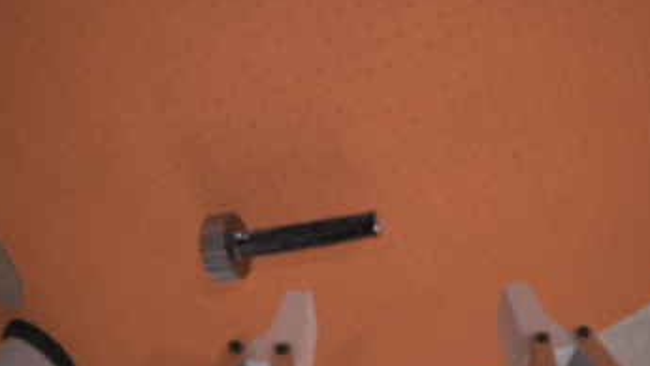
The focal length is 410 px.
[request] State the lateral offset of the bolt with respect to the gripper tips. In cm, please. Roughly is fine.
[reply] 9 centimetres left.
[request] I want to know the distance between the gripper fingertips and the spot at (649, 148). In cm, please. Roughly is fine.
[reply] 19 centimetres.
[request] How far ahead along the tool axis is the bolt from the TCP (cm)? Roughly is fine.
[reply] 6 centimetres.
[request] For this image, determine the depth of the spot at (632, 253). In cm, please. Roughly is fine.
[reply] 26 centimetres.
